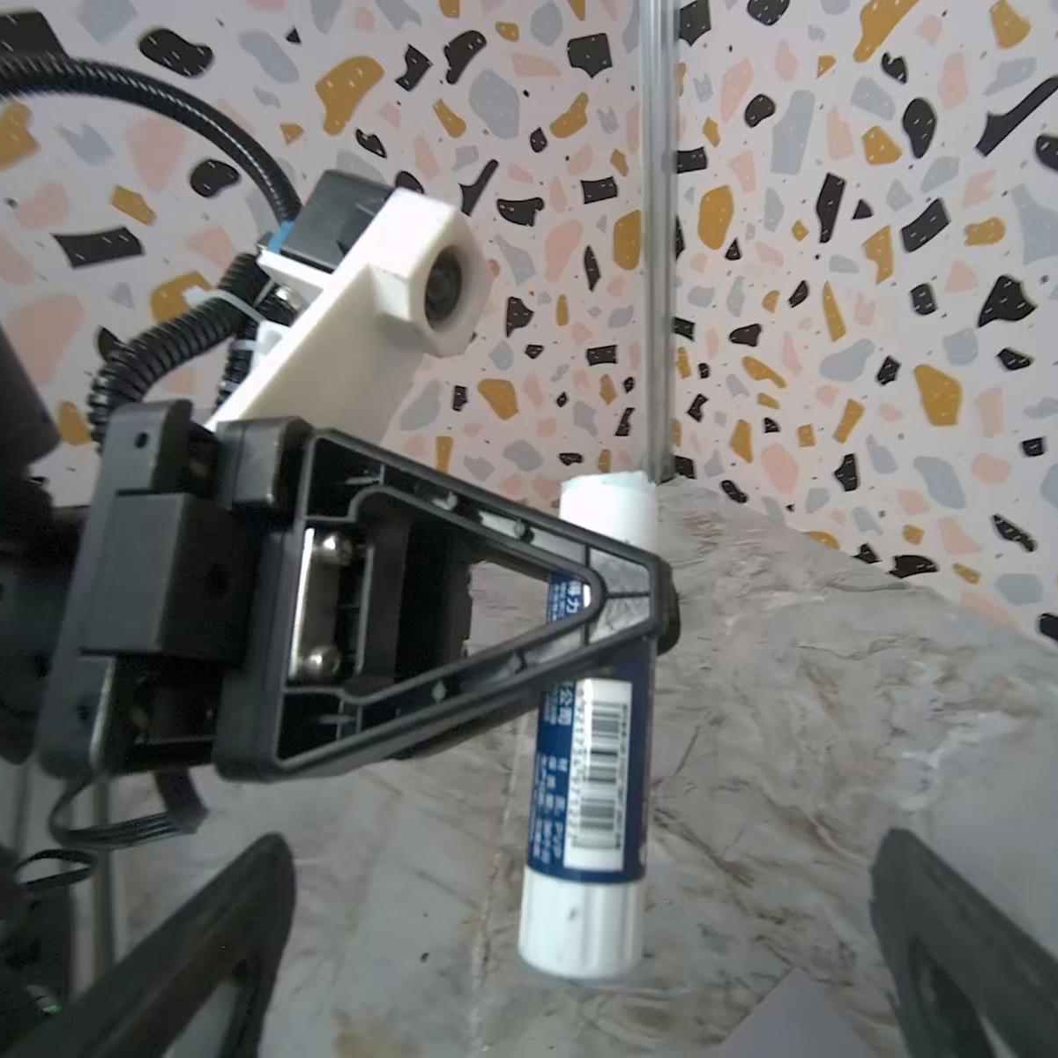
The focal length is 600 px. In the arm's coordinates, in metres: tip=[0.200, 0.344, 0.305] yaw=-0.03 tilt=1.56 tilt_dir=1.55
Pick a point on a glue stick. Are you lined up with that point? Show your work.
Glue stick: pixel (584, 879)
Where the gripper would land if lowered vertically: (591, 966)
Gap right in the image ≈ -0.001 m
Gap up in the image ≈ 0.010 m
Image right, in the arm's axes = (cos(yaw), sin(yaw)) = (cos(-0.03), sin(-0.03)) = (1.000, -0.030)
Image up, in the arm's axes = (-sin(yaw), cos(yaw)) = (0.030, 1.000)
Move = gap right * image right + gap up * image up = -0.001 * (1.000, -0.030) + 0.010 * (0.030, 1.000) = (-0.001, 0.010) m
New position = tip + move = (0.200, 0.344) + (-0.001, 0.010) = (0.199, 0.354) m
Distance to move = sqrt((-0.001)^2 + 0.010^2) = 0.010 m
Lined up (within 0.02 m)? 0.010 < 0.02, so yes
